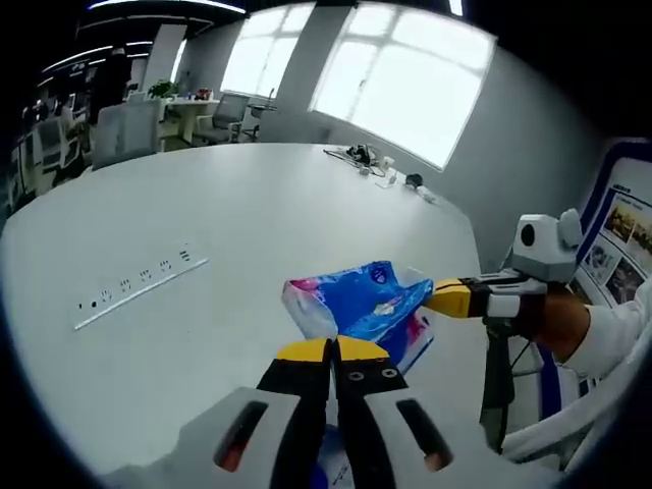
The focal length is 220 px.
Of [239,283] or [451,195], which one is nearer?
[239,283]

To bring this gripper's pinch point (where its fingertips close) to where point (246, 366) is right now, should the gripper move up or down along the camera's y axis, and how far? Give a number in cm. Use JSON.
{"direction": "down", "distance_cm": 10.6}

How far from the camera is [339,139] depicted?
89.51 inches

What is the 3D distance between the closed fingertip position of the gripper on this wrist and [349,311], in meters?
0.02

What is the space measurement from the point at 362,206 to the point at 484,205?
1.65 metres

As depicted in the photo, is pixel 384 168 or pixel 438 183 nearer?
pixel 384 168

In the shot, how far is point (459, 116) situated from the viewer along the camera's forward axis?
5.024 ft

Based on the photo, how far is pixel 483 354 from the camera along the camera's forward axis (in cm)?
35.3

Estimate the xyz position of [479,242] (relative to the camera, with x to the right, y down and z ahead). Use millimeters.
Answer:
(1470, 10, 1788)

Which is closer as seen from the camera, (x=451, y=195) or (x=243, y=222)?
(x=243, y=222)

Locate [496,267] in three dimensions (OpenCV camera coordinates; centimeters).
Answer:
(170.4, 26.5, 174.0)

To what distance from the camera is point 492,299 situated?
145 mm

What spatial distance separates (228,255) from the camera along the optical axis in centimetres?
35.6

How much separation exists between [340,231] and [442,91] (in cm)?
204.0

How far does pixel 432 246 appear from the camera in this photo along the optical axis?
69.8 centimetres

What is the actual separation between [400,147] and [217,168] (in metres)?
1.87

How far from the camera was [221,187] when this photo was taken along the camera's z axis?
521mm

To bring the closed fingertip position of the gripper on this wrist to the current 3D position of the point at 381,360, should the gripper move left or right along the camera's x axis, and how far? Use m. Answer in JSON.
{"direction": "right", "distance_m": 0.024}

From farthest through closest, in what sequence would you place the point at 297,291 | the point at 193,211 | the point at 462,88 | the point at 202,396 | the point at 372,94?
1. the point at 372,94
2. the point at 462,88
3. the point at 193,211
4. the point at 202,396
5. the point at 297,291

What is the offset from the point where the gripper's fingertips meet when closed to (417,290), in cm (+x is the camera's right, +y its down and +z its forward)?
(7.7, -0.8, 5.1)

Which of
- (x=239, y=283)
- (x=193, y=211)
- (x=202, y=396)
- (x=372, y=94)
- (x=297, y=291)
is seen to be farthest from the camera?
(x=372, y=94)

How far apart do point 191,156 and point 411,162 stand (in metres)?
1.93

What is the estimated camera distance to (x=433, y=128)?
1733mm

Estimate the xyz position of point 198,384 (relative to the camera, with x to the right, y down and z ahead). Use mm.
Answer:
(-158, 168, 173)

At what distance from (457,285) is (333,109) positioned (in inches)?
102.25

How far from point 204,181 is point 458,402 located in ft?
2.59

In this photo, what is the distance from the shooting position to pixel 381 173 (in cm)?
128.1
